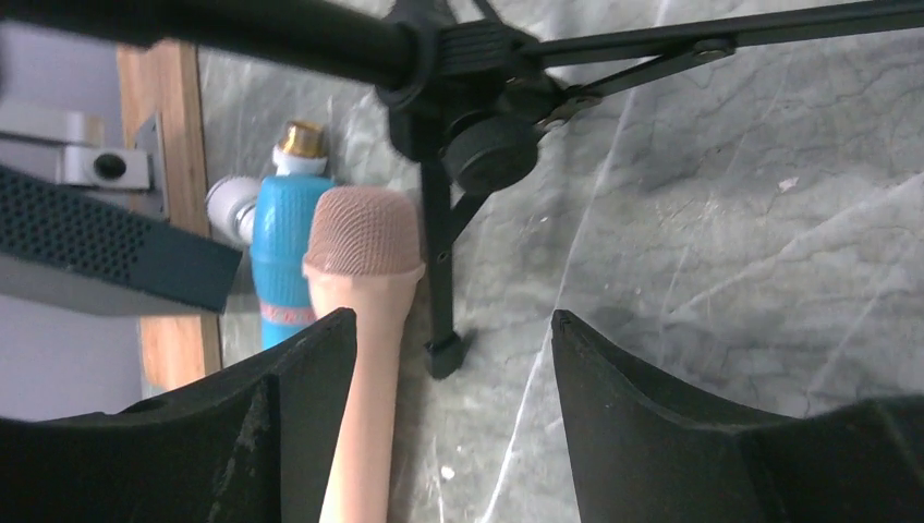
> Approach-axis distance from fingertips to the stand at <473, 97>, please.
1.2 centimeters
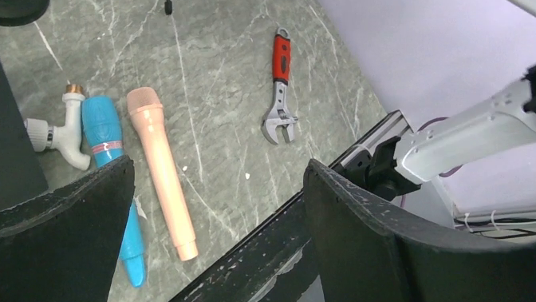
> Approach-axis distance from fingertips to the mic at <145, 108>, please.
21.8 centimeters
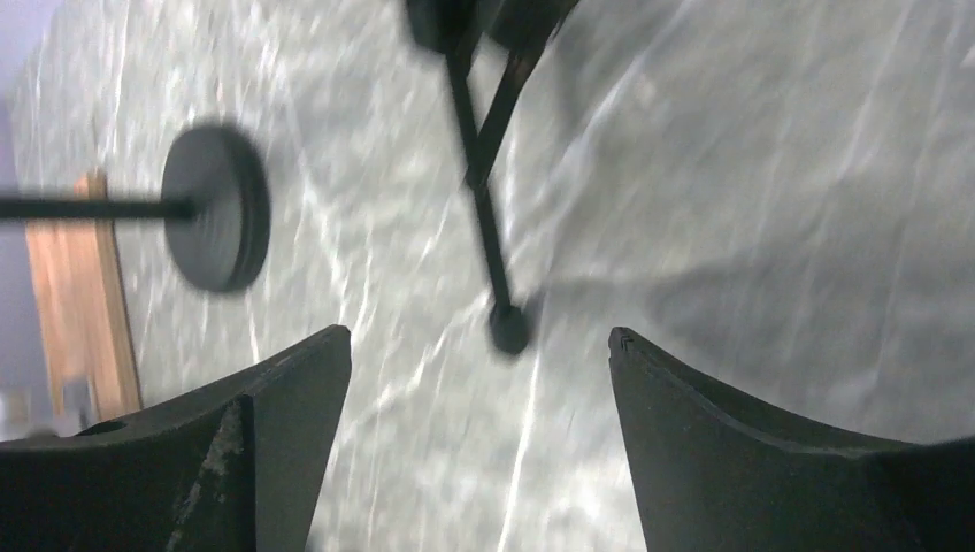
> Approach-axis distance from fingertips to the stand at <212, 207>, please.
13.2 centimeters
